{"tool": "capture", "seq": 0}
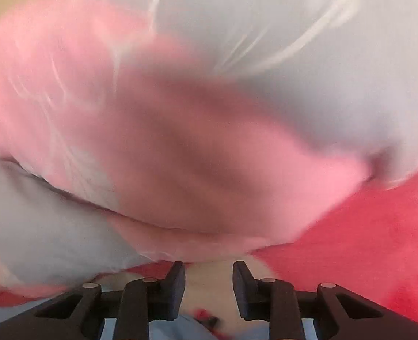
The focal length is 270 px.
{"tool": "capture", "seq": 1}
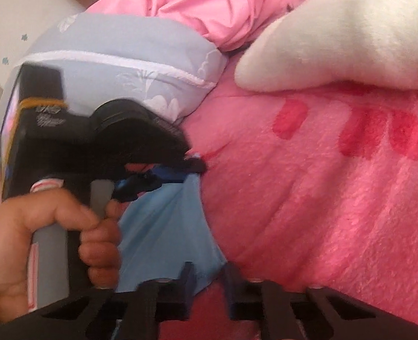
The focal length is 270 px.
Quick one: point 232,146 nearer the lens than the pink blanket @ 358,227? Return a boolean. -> false
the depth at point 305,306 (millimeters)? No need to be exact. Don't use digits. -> seventy-five millimetres
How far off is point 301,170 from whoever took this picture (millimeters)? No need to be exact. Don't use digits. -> one hundred sixty-seven millimetres
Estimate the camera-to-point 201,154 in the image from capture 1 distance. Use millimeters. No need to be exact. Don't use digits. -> two hundred ninety-six millimetres
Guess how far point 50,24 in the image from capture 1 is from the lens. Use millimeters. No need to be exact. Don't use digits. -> one thousand eight hundred nine millimetres
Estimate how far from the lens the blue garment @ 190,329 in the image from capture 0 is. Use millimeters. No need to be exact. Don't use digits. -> one hundred sixty millimetres
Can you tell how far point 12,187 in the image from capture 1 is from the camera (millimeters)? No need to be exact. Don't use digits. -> one hundred thirty-nine millimetres
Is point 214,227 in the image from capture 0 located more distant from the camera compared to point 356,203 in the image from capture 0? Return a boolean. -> false
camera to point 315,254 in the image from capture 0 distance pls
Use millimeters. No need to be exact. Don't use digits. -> one hundred ninety-three millimetres
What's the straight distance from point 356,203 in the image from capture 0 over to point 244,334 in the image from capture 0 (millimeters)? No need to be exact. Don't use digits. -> one hundred fifty-two millimetres
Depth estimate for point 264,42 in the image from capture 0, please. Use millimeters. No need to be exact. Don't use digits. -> one hundred nineteen millimetres
